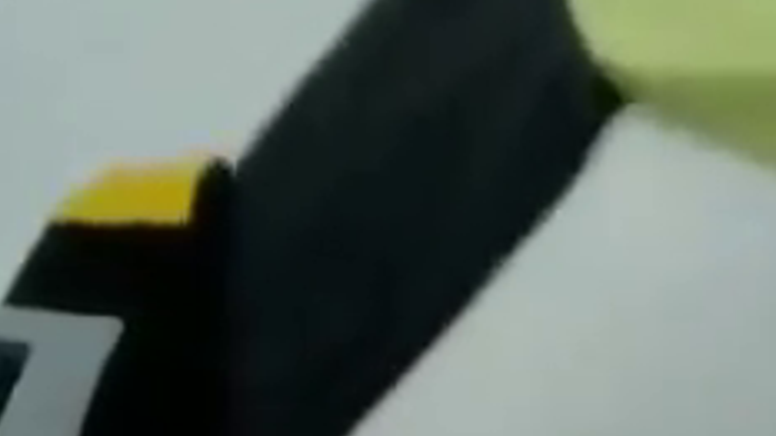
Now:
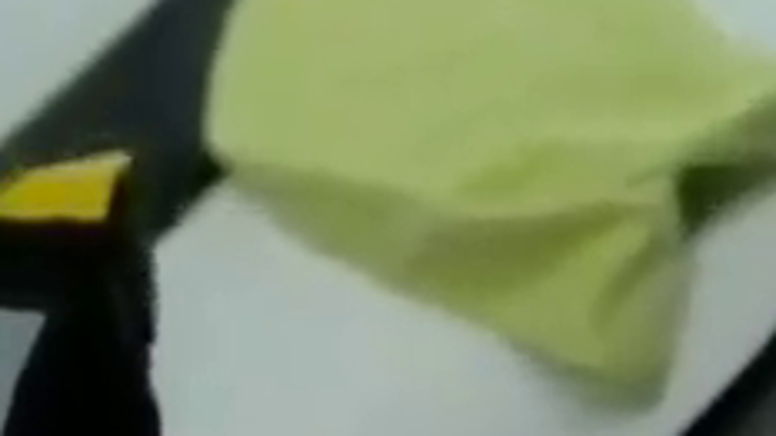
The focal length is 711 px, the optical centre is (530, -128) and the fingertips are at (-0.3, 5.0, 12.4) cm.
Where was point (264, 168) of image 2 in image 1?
[666, 64]
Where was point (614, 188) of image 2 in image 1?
out of view
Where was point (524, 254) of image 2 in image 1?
out of view
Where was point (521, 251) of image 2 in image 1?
out of view
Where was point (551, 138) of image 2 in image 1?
out of view
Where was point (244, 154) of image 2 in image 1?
[636, 52]
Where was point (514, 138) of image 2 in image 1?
out of view
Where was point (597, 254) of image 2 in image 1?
out of view
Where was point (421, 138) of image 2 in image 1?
out of view
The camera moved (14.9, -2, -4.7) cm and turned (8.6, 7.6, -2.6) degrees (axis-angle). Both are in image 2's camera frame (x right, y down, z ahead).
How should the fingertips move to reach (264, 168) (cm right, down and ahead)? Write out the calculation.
Same point in image 1: (666, 64)
Lens distortion: too large to triangulate
Depth by eye ≈ 30.2 cm
Right of the camera ≈ -12.7 cm
Down from the camera ≈ 14.2 cm
From the fingertips = (right, down, depth) − fingertips = (-12.7, 14.2, 30.2) − (-0.3, 5.0, 12.4) = (-12.4, 9.2, 17.8) cm
Between the fingers? no
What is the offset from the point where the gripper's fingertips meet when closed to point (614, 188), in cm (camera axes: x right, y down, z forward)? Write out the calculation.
Same point in image 1: out of view, so can't triangulate
Depth by eye ≈ 27.7 cm
Right of the camera ≈ 3.5 cm
Down from the camera ≈ 13.3 cm
From the fingertips = (right, down, depth) − fingertips = (3.5, 13.3, 27.7) − (-0.3, 5.0, 12.4) = (3.8, 8.3, 15.3) cm
Between the fingers? no
